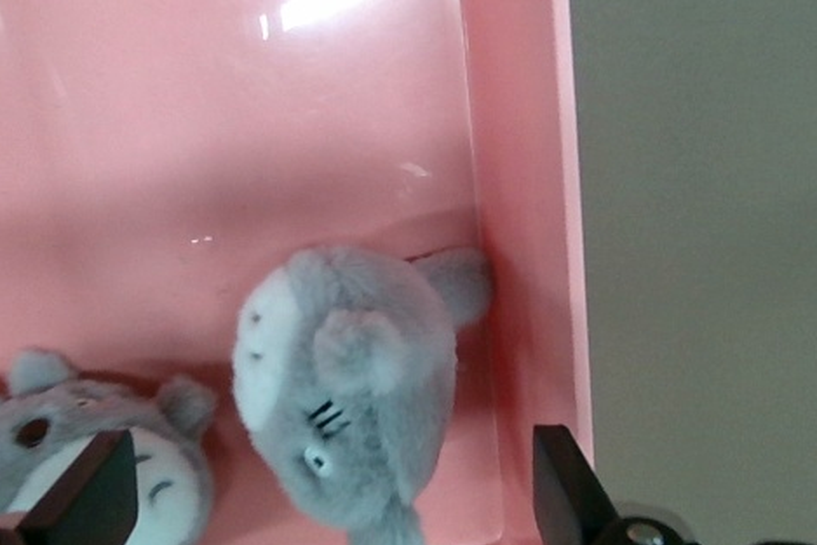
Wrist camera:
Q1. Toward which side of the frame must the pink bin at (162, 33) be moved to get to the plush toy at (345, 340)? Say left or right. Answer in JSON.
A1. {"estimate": "right"}

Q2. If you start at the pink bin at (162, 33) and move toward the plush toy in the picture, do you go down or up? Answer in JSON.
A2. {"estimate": "down"}

